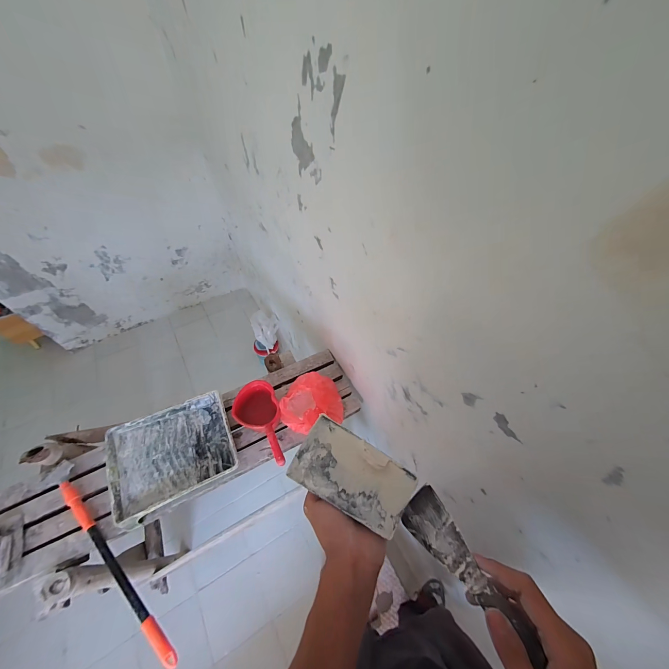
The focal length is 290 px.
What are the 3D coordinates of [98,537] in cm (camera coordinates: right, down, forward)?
(-65.9, 56.7, 80.2)

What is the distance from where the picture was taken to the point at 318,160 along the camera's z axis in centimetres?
63.4

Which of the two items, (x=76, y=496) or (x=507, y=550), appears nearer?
(x=507, y=550)

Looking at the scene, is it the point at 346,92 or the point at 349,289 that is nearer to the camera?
the point at 346,92

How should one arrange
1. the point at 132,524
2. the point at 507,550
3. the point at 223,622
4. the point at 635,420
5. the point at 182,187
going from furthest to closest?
the point at 182,187, the point at 223,622, the point at 132,524, the point at 507,550, the point at 635,420

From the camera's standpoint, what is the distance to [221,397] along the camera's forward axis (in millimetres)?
1026

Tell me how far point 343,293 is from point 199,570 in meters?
1.772

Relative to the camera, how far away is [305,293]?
44.36 inches

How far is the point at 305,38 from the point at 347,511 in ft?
2.382

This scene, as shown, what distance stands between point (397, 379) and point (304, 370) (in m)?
0.473

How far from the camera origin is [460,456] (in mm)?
639

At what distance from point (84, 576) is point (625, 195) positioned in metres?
1.358

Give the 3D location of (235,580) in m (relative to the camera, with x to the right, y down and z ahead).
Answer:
(-0.567, 1.406, 1.640)

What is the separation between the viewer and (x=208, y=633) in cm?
151.5

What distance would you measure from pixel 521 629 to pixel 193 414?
0.981 m

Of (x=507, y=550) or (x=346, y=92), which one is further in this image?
(x=507, y=550)

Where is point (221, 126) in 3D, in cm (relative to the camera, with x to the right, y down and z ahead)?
(-44.1, -81.3, 111.9)

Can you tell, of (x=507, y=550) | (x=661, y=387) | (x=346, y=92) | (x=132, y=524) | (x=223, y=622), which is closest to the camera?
(x=661, y=387)

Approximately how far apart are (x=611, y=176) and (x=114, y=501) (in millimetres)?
1186

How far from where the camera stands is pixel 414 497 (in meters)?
0.302

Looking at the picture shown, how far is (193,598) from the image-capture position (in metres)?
1.532

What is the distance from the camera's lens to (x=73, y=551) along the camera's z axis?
79.4cm

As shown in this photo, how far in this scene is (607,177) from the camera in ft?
0.861
